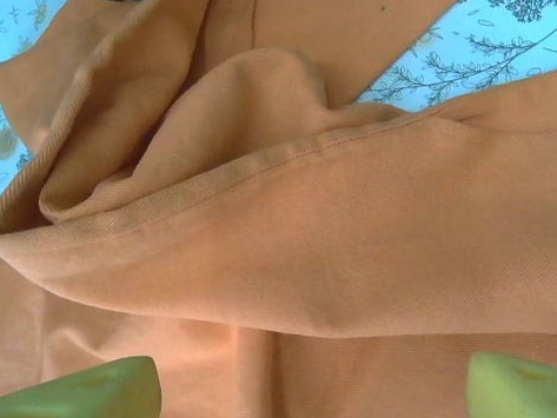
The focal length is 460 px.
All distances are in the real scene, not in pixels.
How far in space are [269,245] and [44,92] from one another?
0.824ft

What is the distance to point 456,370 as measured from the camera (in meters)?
0.23

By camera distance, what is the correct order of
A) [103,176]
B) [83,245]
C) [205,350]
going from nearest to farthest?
[83,245] < [103,176] < [205,350]

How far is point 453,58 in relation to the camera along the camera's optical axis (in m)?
0.25

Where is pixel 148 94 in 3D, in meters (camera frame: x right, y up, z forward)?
(-0.071, 0.063, 0.258)

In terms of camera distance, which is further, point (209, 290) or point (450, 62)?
point (450, 62)

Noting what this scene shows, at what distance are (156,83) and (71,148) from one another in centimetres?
6.4

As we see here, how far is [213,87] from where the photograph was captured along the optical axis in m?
0.24

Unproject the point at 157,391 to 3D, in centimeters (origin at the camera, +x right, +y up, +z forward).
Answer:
(-2.4, -3.7, 9.5)

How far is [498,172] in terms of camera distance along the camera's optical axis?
214 millimetres

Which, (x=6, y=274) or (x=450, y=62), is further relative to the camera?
(x=6, y=274)

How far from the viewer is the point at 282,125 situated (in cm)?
24.5

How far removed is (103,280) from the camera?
21.0 cm

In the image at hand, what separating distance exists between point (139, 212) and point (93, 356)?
17.7 cm

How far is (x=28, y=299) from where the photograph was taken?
36.5 centimetres

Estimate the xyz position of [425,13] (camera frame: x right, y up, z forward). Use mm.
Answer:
(85, 113, 258)

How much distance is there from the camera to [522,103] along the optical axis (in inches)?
8.72

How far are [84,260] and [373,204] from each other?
132mm

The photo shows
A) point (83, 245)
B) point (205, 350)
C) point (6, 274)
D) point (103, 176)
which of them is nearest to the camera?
point (83, 245)

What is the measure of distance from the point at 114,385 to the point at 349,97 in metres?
0.23

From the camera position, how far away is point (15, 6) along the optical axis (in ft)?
1.37

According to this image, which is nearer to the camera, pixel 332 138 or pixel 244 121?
pixel 332 138

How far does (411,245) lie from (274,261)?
0.213ft
